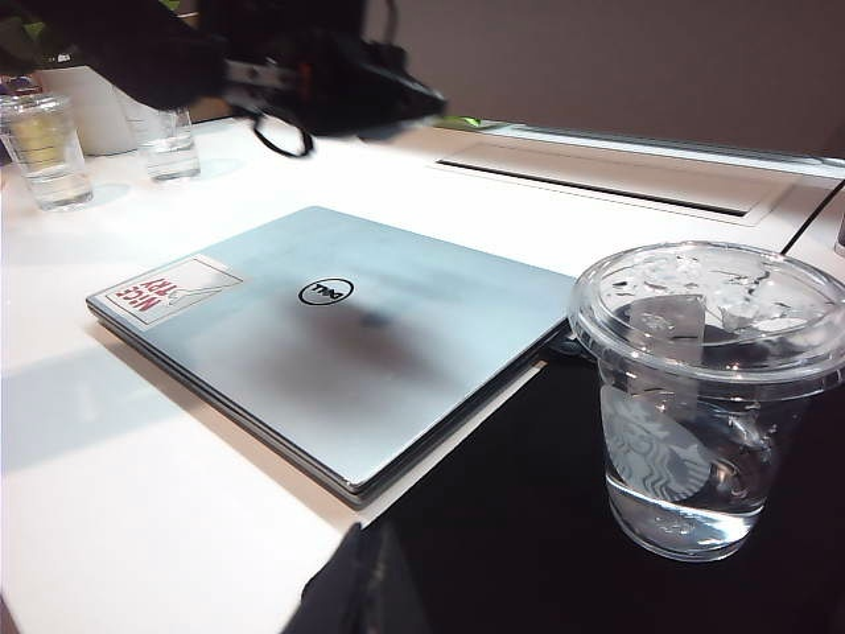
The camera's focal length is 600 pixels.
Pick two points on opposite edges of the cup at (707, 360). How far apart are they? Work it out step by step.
True size ≈ 12.6 cm
Endpoints: (707, 243), (707, 560)
Size in pixels = 560 − 243 = 317 px
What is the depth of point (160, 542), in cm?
28.4
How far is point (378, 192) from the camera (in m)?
0.691
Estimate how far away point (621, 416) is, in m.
0.225
